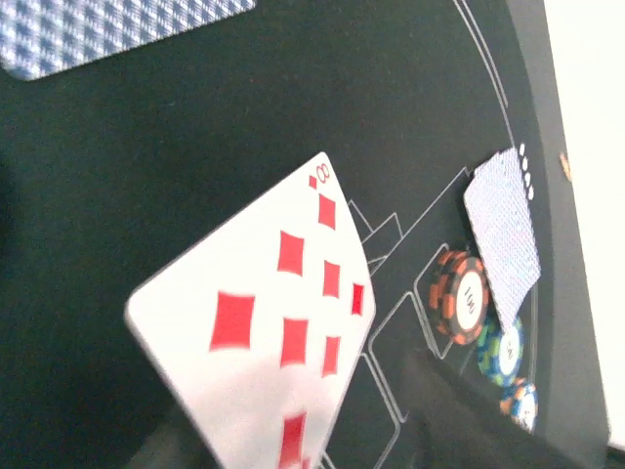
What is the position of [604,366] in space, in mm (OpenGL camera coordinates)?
(366, -162, -466)

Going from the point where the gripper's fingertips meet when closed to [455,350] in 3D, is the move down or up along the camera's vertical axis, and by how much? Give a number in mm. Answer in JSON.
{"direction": "down", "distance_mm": 23}

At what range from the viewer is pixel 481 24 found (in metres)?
0.202

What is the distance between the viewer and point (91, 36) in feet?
0.245

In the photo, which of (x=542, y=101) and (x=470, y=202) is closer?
(x=470, y=202)

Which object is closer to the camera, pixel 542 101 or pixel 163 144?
pixel 163 144

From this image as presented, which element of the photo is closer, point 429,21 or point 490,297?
point 429,21

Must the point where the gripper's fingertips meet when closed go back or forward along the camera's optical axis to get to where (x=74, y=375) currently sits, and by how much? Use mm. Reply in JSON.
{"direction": "back", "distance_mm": 21}

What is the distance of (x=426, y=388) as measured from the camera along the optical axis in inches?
3.47

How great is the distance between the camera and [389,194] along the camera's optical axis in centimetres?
14.6

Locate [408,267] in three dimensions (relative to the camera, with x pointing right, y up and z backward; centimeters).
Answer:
(4.1, -1.3, -15.6)

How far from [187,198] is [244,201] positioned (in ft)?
0.052

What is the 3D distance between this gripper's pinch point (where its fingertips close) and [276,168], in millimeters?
55

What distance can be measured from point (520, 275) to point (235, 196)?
0.187 metres

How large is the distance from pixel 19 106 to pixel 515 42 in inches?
10.50

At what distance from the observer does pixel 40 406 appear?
0.070m

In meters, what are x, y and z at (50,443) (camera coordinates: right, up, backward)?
(-0.049, -0.039, -0.072)

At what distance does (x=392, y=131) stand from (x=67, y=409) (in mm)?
130

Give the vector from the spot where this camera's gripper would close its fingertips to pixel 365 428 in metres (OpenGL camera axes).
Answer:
(0.018, -0.037, -0.043)

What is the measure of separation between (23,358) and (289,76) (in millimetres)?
93

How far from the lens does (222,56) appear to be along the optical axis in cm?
9.5

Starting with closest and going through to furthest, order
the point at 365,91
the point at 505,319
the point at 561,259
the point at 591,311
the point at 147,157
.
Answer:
the point at 147,157, the point at 365,91, the point at 505,319, the point at 561,259, the point at 591,311

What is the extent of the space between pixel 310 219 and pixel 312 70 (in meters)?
0.046

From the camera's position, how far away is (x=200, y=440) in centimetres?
8.2

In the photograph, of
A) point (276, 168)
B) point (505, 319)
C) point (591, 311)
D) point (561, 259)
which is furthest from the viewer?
point (591, 311)

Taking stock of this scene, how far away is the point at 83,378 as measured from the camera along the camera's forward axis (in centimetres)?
7.5

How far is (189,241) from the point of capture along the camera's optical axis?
9.0 cm
